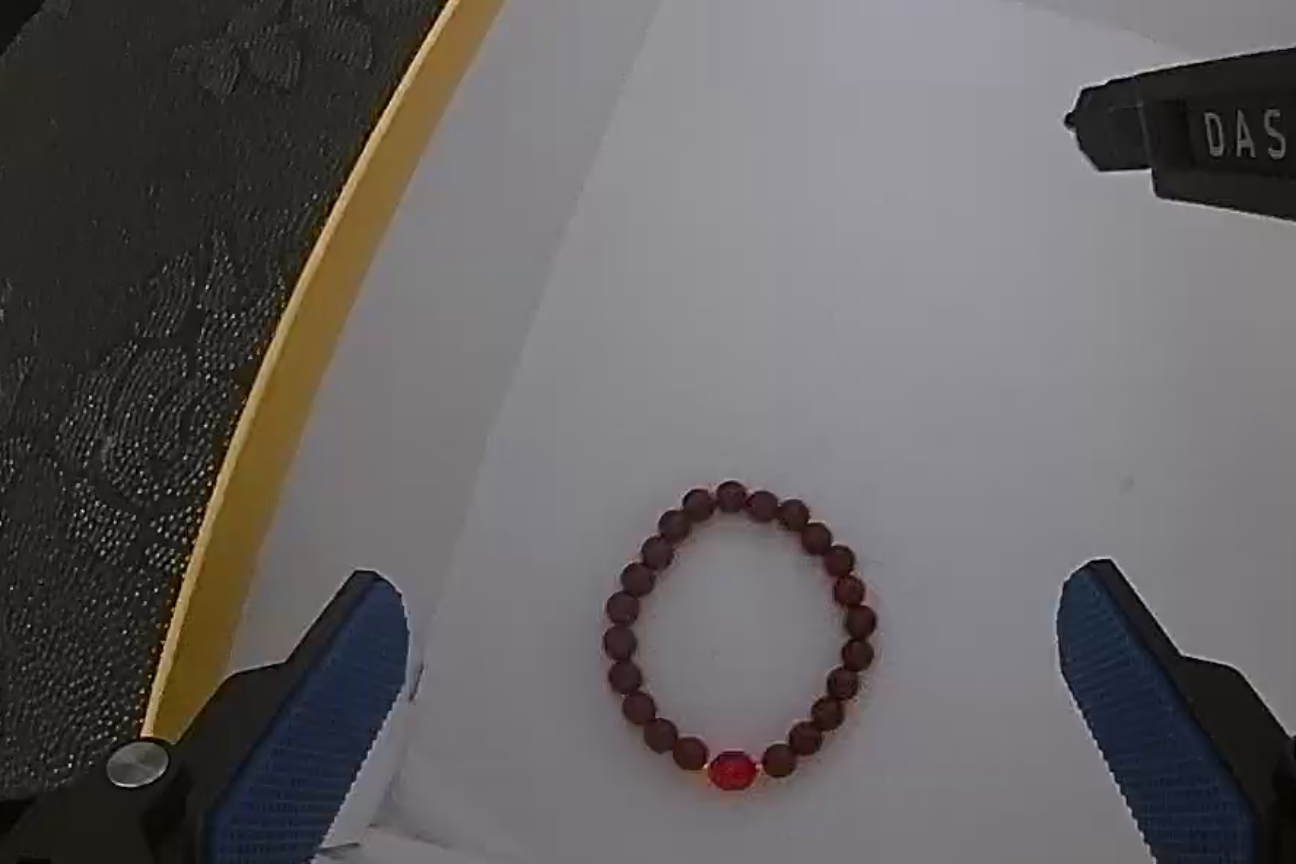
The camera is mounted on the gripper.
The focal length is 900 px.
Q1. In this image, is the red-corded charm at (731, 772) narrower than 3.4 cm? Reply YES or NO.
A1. NO

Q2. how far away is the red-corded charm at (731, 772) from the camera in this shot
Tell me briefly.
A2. About 18.2 cm.

